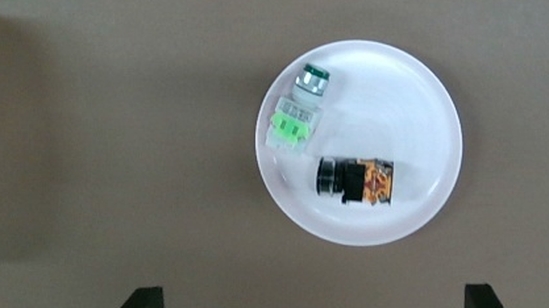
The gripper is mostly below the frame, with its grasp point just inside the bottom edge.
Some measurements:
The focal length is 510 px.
| the switch near 294,113 L-R distance from jaws | 0.033 m left |
| depth at the switch near 294,113 | 0.443 m |
